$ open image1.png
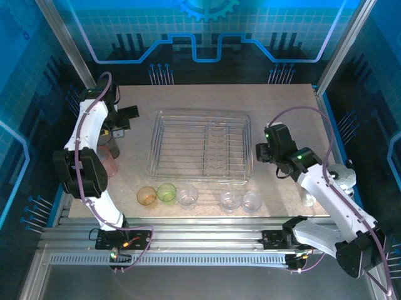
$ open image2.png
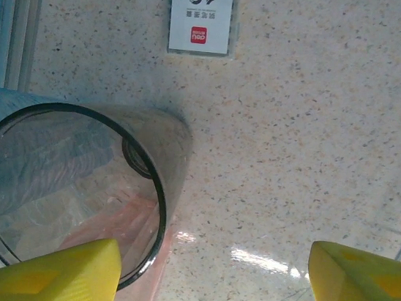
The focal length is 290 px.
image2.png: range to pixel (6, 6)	24.6cm
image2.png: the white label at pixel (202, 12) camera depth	21.2cm
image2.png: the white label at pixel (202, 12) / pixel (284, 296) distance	25.7cm
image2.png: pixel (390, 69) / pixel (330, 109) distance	5.2cm
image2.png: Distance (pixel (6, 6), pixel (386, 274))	31.5cm
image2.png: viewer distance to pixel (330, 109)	22.4cm
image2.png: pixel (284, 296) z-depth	26.3cm
